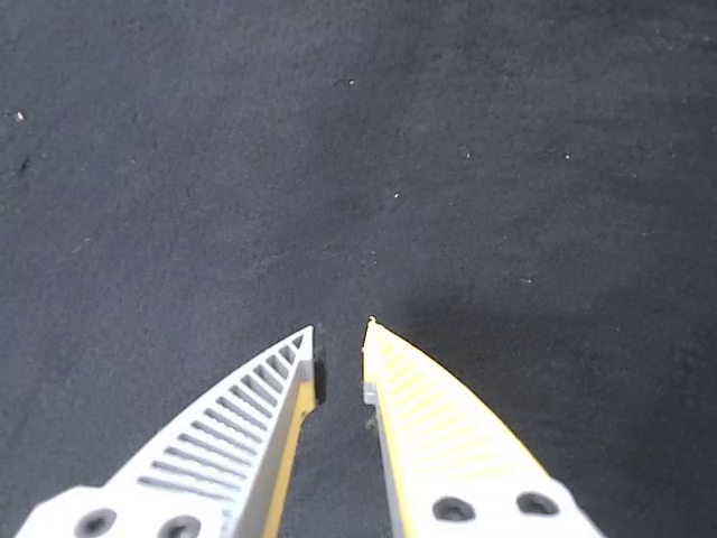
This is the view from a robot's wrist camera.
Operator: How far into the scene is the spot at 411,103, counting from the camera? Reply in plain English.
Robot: 14.9 centimeters, roughly.
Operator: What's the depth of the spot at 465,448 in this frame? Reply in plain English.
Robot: 8.4 centimeters.
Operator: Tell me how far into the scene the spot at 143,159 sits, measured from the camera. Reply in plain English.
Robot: 16.3 centimeters, roughly.
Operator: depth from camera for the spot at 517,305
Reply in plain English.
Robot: 14.2 centimeters, roughly.
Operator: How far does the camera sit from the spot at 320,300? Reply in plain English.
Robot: That's 15.2 centimeters.
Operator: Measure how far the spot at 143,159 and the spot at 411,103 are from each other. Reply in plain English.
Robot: It comes to 8.6 centimeters.
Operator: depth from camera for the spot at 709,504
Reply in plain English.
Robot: About 13.2 centimeters from the camera.
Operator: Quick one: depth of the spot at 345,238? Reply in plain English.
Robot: That's 15.1 centimeters.
